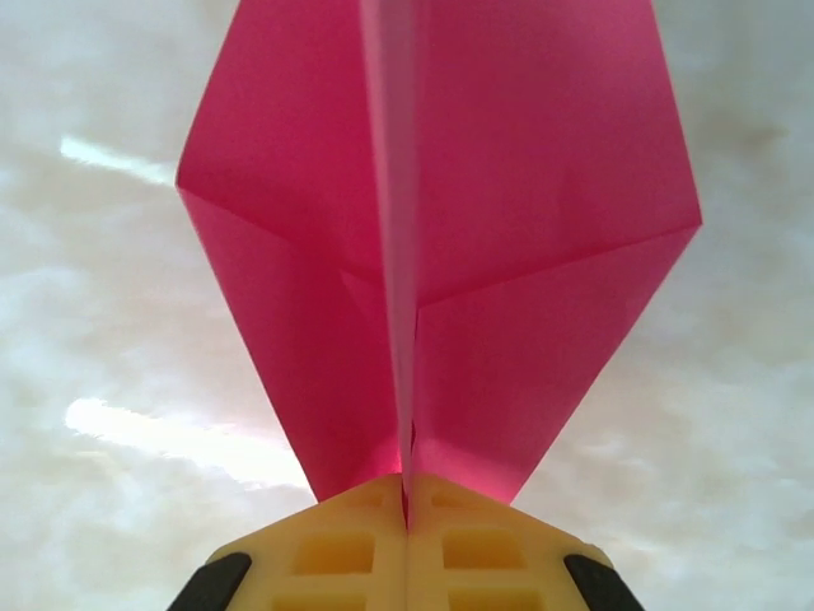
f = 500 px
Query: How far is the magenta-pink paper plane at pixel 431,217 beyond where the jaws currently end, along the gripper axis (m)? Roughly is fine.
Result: 0.04
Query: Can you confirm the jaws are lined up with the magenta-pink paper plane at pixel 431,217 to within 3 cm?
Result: Nope.
